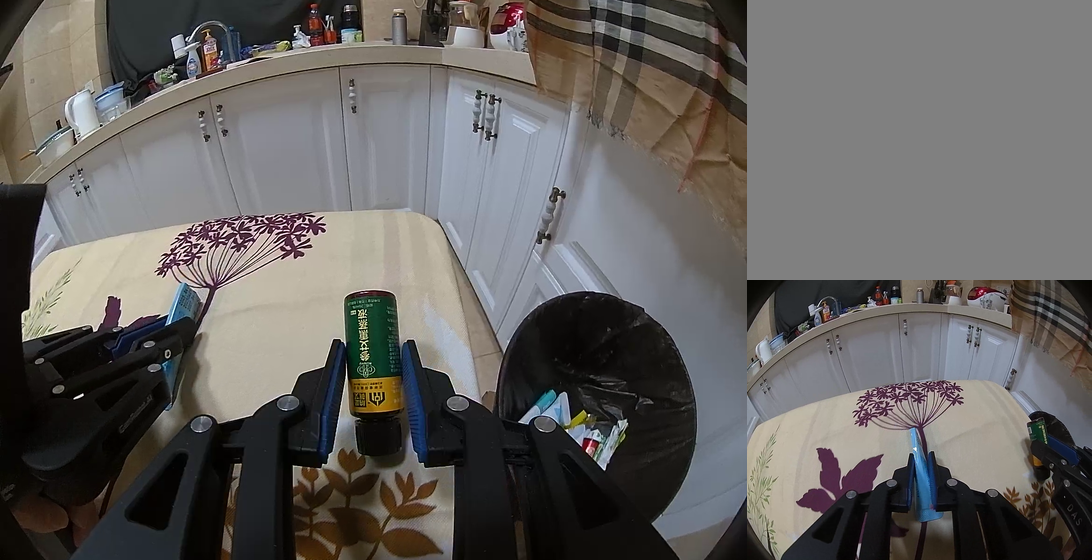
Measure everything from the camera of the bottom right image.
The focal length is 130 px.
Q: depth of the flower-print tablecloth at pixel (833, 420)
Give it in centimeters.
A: approximately 16.8 cm
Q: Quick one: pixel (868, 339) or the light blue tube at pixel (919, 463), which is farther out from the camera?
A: pixel (868, 339)
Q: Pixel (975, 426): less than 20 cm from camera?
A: yes
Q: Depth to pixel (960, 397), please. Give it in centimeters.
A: approximately 19.1 cm
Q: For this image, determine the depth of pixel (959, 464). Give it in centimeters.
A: approximately 12.6 cm
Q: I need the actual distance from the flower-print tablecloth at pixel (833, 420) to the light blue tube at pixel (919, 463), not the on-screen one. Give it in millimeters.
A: approximately 149 mm
